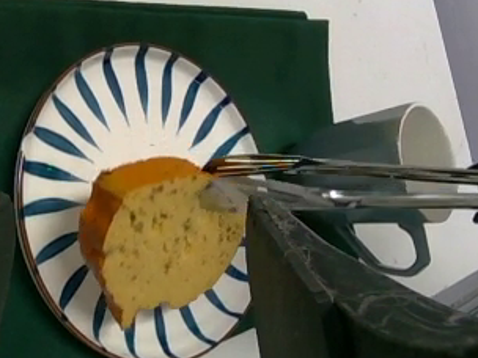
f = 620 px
width of the bread at (156, 250) in scene:
7.5 cm
camera range to the plate at (128, 102):
40.1 cm
